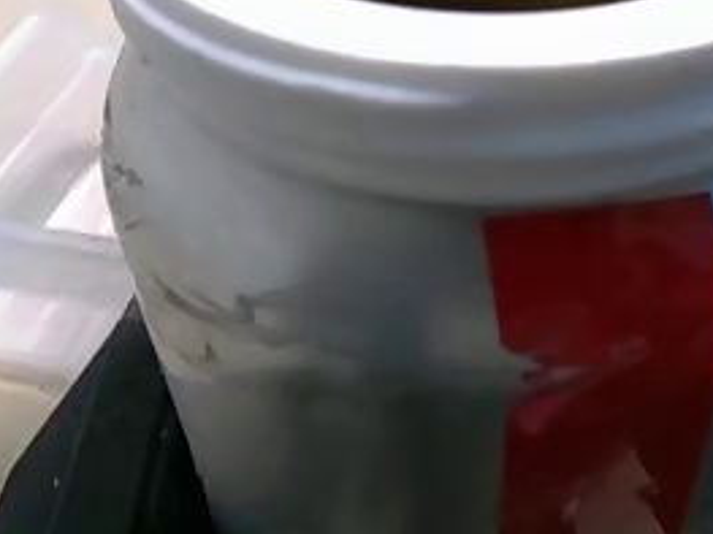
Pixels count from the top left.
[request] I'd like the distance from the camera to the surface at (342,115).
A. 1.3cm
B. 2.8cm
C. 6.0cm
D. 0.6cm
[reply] C
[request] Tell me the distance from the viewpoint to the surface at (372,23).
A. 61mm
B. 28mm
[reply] A
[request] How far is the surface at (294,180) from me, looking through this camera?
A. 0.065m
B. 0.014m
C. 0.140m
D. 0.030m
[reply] A
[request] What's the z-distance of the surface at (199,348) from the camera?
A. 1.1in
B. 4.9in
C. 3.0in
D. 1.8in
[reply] C
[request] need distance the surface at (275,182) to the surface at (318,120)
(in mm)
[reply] 7mm.
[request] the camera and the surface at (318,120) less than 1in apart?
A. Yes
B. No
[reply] B
